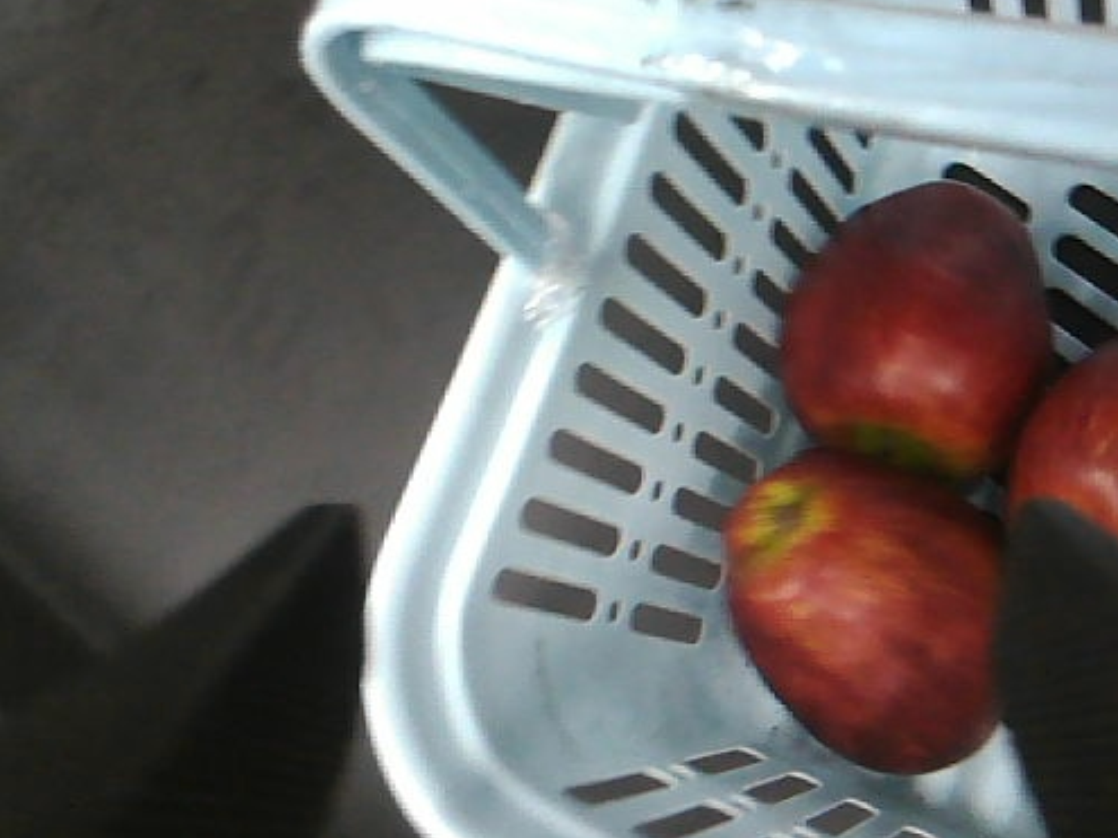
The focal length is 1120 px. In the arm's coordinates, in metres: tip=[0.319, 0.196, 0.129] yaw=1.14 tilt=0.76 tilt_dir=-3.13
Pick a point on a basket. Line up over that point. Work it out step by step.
Basket: at (1103, 82)
Spot straight below the gripper: (907, 634)
Error right in the picture ~ 0.047 m
Error up in the picture ~ 0.048 m
Picture right, in the arm's axes = (cos(yaw), sin(yaw)) = (cos(1.14), sin(1.14)) = (0.418, 0.909)
Picture up, in the arm's axes = (-sin(yaw), cos(yaw)) = (-0.909, 0.418)
Move = error right * picture right + error up * picture up = 0.047 * (0.418, 0.909) + 0.048 * (-0.909, 0.418) = (-0.024, 0.063) m
New position = tip + move = (0.319, 0.196) + (-0.024, 0.063) = (0.295, 0.259) m
Length of the move = sqrt((-0.024)**2 + 0.063**2) = 0.067 m
Lined up already (within 0.02 m)? 0.067 >= 0.02, so no
